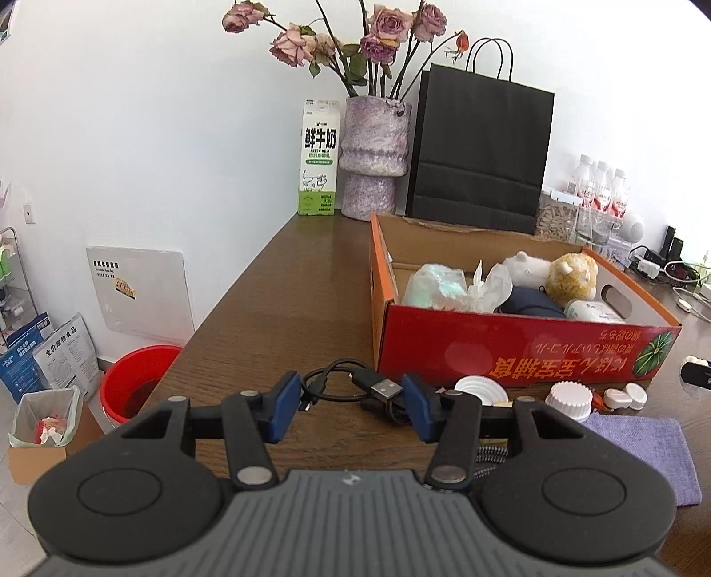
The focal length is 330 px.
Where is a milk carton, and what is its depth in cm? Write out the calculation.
Position in the image: (318, 160)
Edge pixels: (301, 156), (337, 158)
Apparent span = √((337 − 301)² + (158 − 156)²) = 36 px
Real span ≈ 6.8 cm
Depth = focal length × real span ÷ apparent span = 330 × 6.8 ÷ 36 = 62.3 cm
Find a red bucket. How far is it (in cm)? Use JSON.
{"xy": [137, 381], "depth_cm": 87.7}
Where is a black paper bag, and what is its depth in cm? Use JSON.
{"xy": [480, 150], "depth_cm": 54.6}
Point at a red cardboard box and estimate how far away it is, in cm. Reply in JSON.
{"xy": [510, 346], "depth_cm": 22.0}
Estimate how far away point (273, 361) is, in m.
0.261
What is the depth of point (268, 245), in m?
0.483
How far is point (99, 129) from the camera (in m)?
0.656
